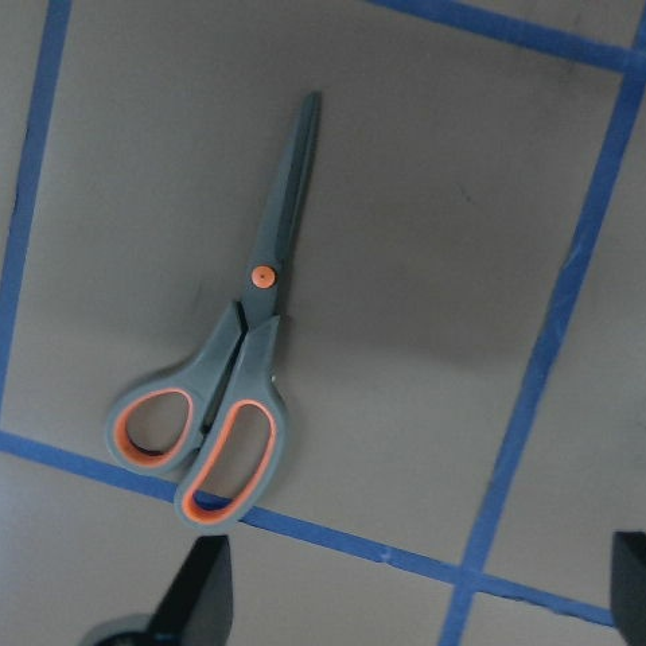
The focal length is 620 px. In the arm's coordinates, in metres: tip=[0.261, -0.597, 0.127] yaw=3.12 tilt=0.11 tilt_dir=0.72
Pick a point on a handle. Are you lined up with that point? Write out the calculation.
Handle: at (249, 389)
Spot straight below the gripper: (417, 405)
Gap right in the image ≈ -0.074 m
Gap up in the image ≈ 0.009 m
Image right, in the arm's axes = (cos(yaw), sin(yaw)) = (cos(3.12), sin(3.12)) = (-1.000, 0.022)
Image up, in the arm's axes = (-sin(yaw), cos(yaw)) = (-0.022, -1.000)
Move = gap right × image right + gap up × image up = -0.074 × (-1.000, 0.022) + 0.009 × (-0.022, -1.000) = (0.074, -0.011) m
Target = tip + move = (0.261, -0.597) + (0.074, -0.011) = (0.335, -0.608) m
Length of the move = √(0.074² + (-0.011)²) = 0.075 m
Lined up (within 0.02 m)? 0.075 ≥ 0.02, so no
